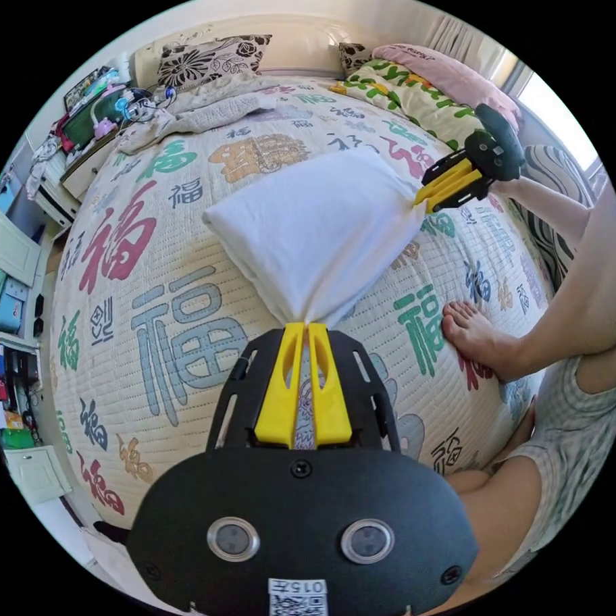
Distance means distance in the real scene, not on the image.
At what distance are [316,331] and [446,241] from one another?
30.9cm

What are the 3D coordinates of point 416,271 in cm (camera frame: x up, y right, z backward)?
(5.2, 15.2, -23.9)

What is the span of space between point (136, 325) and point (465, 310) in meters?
0.47

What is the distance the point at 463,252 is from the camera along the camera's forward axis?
0.893 feet

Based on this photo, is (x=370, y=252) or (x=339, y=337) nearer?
(x=339, y=337)

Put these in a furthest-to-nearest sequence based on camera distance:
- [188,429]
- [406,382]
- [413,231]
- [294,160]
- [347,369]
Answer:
[294,160], [413,231], [406,382], [188,429], [347,369]

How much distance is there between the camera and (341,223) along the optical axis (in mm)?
221

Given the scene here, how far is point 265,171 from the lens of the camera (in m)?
0.28

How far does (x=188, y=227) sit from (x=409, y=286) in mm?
319

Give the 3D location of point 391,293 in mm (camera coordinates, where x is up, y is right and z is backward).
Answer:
(19, 104, -224)

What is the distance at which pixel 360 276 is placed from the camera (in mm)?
206

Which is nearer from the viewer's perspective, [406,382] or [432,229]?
[406,382]

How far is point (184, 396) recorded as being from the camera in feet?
0.54

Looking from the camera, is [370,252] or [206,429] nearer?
[206,429]

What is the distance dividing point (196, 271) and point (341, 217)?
192 millimetres

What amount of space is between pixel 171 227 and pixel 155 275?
0.08m

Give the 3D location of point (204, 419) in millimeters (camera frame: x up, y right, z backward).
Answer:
(-116, -110, -161)

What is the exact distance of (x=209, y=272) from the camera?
0.692ft

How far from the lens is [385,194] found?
25.8cm

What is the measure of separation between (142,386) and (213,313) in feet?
0.42

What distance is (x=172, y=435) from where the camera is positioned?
0.15 metres

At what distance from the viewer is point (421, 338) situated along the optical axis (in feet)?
0.71

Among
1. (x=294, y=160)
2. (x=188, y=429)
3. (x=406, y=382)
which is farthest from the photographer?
(x=294, y=160)
